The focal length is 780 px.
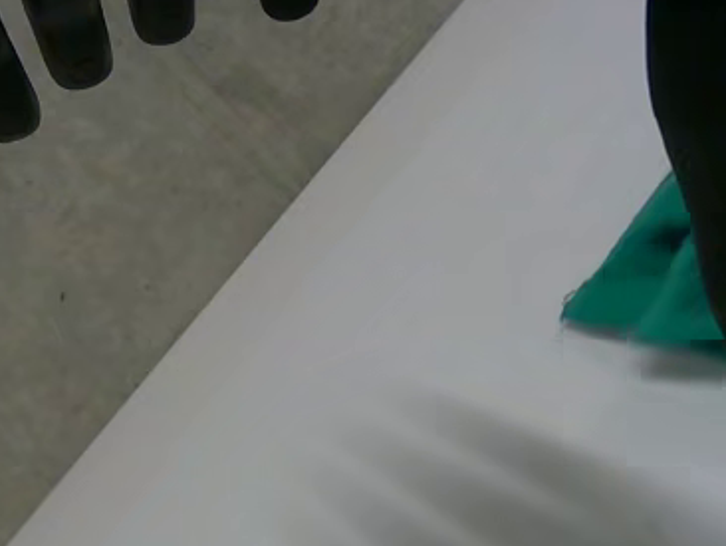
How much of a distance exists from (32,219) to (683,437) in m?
0.539

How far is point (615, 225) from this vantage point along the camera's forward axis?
0.339 metres

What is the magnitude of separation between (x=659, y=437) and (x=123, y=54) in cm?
54.7

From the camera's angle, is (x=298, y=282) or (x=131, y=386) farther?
(x=131, y=386)

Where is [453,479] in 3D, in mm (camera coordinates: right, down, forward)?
(34, 79, 296)

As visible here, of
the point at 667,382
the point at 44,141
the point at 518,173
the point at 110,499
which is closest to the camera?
the point at 667,382

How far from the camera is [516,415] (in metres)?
0.297

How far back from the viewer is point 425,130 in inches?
23.36

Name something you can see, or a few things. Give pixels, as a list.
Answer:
- towel [647, 278]

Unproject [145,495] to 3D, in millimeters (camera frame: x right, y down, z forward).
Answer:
(-140, 144, 488)

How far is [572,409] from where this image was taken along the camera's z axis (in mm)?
280

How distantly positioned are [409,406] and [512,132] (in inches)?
7.99

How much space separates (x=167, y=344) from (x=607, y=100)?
0.426 metres

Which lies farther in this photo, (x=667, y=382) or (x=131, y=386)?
(x=131, y=386)

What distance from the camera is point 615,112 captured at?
15.94 inches

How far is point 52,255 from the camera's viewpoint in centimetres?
63.1

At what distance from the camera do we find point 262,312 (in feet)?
1.873

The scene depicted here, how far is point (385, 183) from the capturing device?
0.575 m
